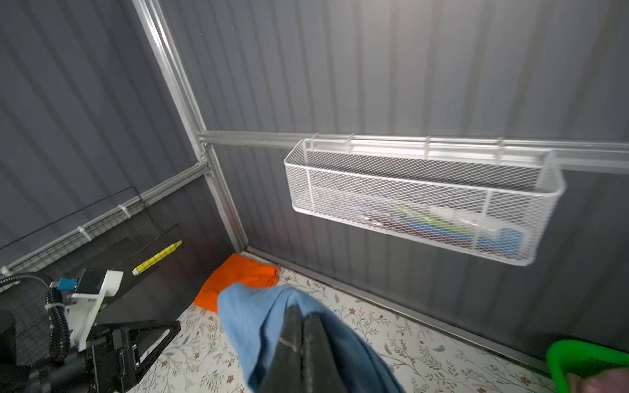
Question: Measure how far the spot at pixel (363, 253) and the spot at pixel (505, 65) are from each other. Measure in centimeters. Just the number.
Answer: 47.4

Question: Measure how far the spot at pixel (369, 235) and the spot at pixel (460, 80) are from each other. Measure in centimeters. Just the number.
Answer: 37.0

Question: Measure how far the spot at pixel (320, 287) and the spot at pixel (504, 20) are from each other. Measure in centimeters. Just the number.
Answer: 69.2

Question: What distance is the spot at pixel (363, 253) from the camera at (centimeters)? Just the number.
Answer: 62.9

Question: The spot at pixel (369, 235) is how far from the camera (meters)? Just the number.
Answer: 0.582

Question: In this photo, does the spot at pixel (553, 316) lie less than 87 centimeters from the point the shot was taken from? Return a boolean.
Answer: true

